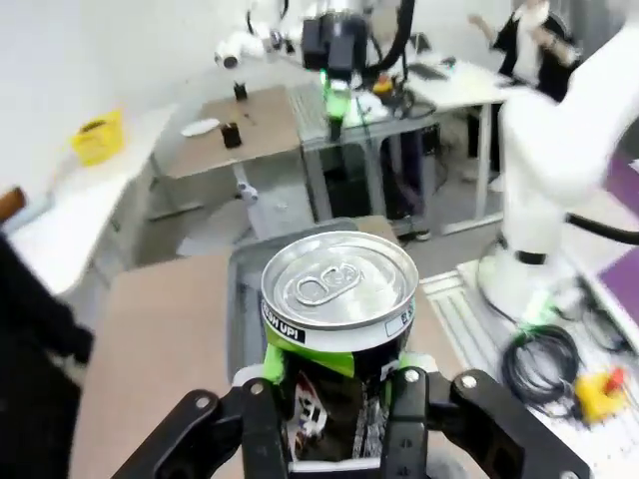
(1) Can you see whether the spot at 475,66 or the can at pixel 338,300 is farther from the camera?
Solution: spot at 475,66
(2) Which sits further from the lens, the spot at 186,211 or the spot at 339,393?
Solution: spot at 186,211
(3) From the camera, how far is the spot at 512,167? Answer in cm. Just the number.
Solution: 50.3
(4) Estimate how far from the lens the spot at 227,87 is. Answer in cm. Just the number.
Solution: 278.9
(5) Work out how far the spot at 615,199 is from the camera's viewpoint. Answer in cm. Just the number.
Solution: 68.7
